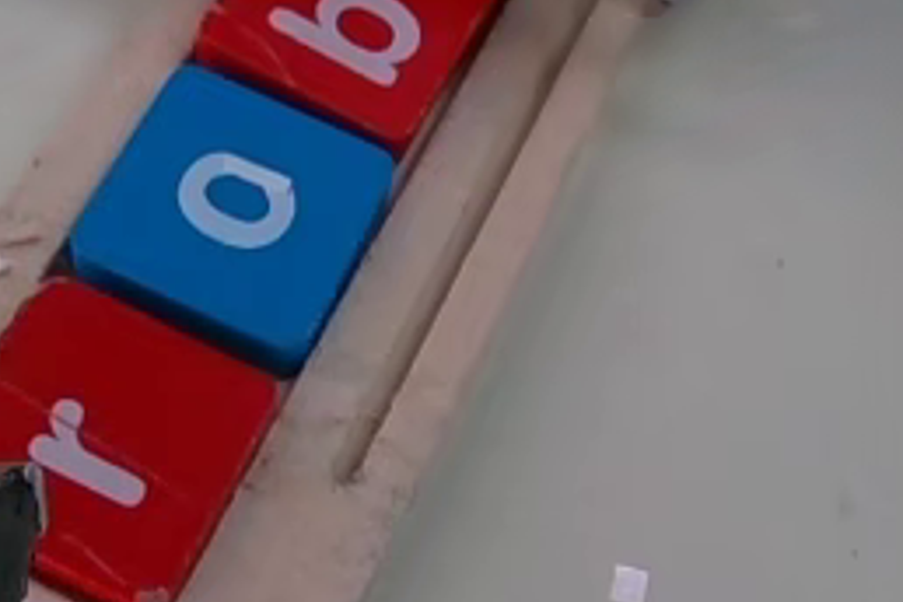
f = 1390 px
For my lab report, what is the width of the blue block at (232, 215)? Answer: 3.2 centimetres
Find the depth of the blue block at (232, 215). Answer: 16.8 centimetres
